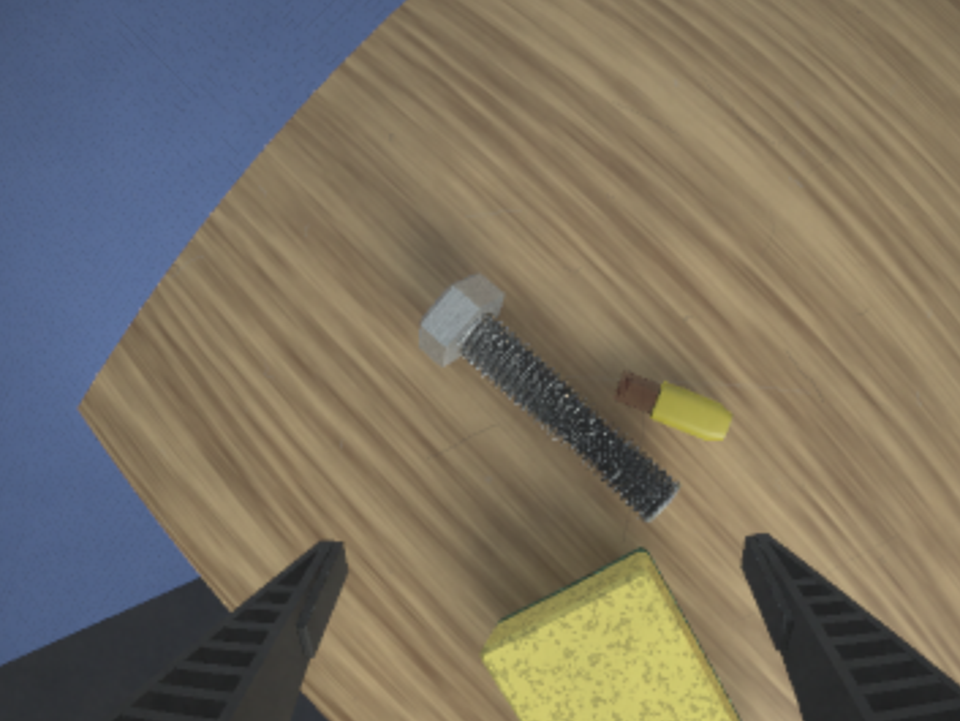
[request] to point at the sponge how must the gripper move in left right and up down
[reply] Right: 1.2 in, then down: 3.9 in.
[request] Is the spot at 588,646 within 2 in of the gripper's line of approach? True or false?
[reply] False.
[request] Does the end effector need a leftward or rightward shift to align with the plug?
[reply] Right.
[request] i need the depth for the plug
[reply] 9.3 in.
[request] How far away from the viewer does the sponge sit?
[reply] 8.9 in.
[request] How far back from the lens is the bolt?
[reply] 9.3 in.
